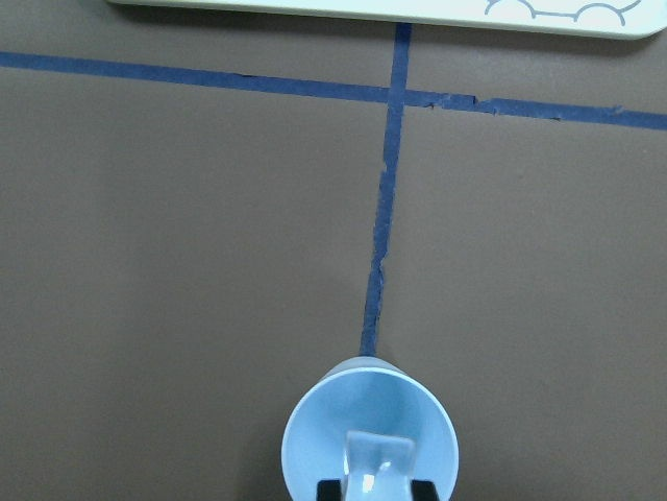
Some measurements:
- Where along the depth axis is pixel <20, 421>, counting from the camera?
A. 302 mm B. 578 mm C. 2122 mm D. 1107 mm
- A.
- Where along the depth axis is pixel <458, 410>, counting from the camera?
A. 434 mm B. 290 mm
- B.
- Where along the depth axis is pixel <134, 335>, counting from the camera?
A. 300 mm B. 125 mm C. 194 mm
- A.
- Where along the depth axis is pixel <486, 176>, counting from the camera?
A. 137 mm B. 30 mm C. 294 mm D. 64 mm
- C.
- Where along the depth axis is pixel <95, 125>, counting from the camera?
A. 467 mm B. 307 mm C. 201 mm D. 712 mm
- B.
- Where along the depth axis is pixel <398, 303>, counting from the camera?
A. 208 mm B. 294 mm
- B.
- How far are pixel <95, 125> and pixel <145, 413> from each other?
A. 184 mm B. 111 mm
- A.
